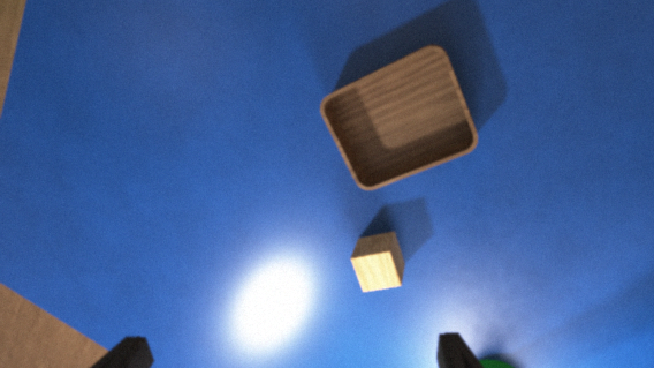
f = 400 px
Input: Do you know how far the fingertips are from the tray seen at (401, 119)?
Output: around 13.0in
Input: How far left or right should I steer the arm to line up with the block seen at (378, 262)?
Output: right by 1.5in
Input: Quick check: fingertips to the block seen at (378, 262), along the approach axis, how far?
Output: around 10.8in
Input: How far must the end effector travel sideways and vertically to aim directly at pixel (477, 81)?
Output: right by 5.3in, then up by 0.7in
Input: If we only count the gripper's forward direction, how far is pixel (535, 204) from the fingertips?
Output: around 11.5in
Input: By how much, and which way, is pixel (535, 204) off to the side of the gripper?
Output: right by 8.3in
